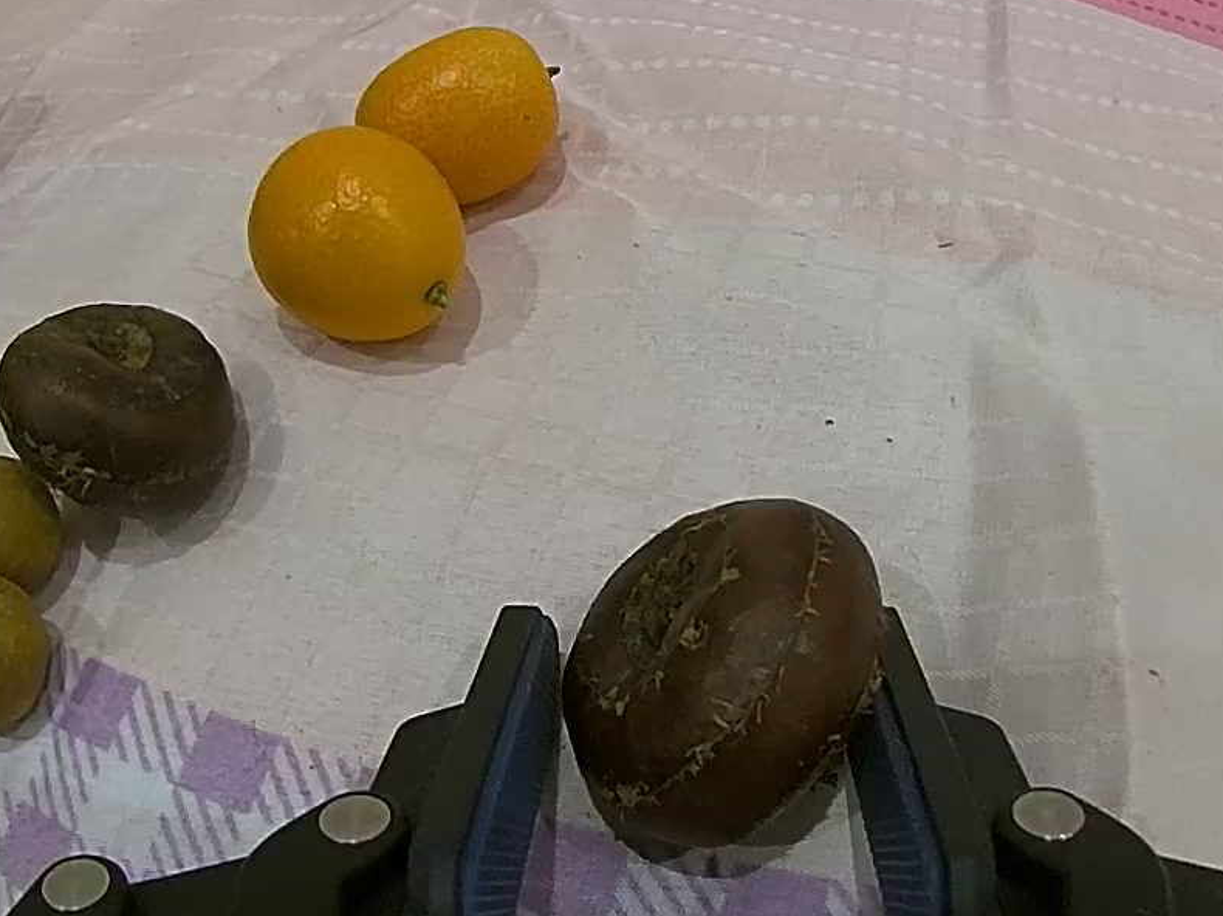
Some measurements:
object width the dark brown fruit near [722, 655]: 1.6 inches
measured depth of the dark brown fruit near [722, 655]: 3.7 inches
